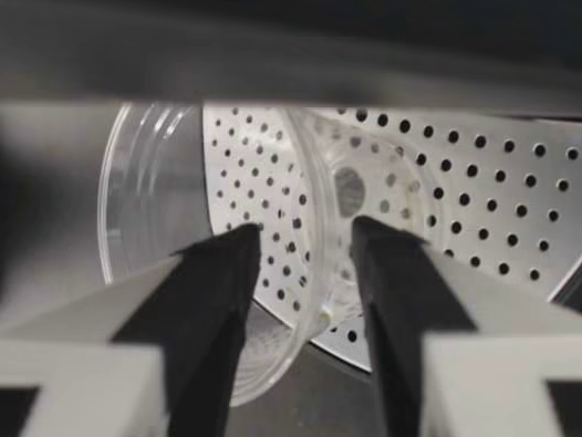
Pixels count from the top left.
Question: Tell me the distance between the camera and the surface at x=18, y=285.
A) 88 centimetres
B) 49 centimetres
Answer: B)

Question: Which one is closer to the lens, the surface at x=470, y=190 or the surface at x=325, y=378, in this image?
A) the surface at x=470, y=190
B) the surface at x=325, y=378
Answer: A)

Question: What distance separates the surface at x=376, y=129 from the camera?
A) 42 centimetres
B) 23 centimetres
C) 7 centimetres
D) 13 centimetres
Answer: B)

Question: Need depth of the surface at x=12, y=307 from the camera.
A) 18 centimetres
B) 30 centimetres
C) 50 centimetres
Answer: C)

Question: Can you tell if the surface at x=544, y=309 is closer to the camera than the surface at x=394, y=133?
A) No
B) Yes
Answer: B)

